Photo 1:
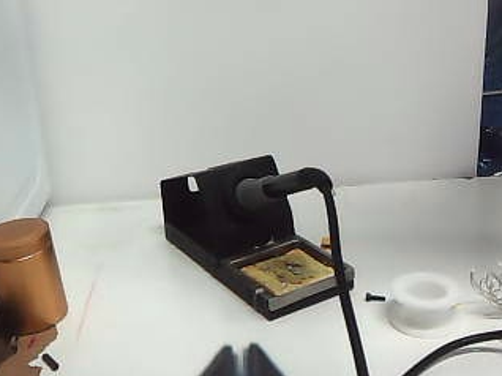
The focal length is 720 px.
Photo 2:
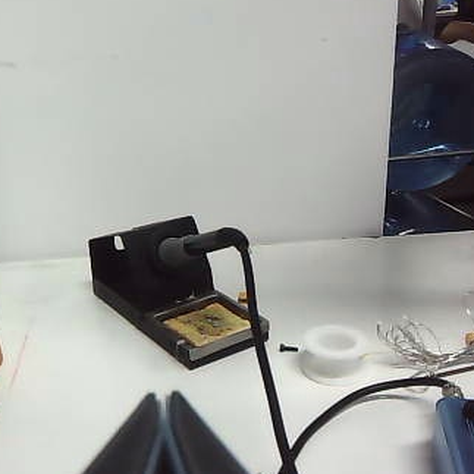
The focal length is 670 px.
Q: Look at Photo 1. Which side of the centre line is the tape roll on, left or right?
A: Right
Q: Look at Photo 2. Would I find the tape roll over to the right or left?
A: Right
